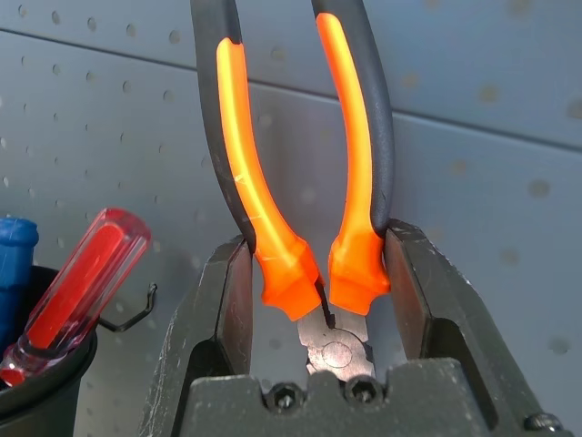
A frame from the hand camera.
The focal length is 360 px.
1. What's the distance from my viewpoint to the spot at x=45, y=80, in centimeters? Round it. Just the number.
21
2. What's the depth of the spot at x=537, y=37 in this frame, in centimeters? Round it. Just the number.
11
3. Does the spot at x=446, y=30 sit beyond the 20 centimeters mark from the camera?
no
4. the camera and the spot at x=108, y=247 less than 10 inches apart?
yes
